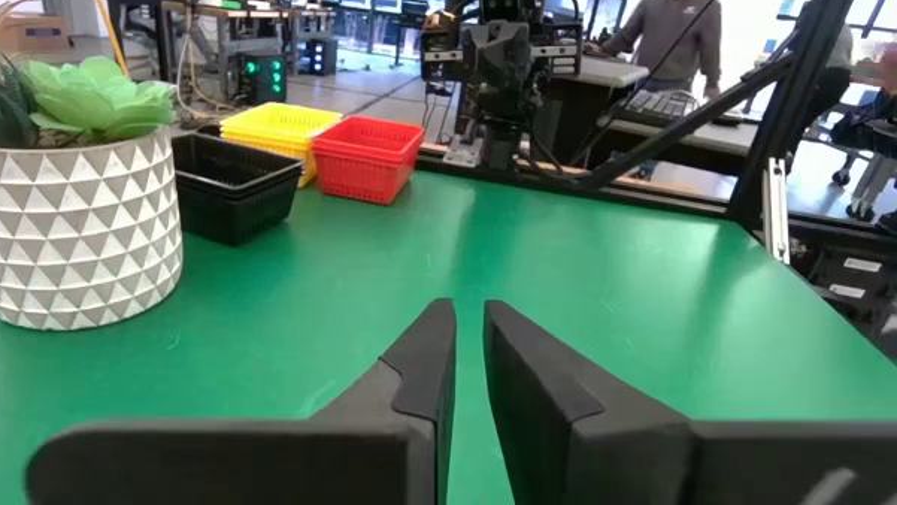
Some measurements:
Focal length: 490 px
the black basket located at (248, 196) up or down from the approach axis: down
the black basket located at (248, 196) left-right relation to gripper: left
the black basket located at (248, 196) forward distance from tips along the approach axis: 32 cm
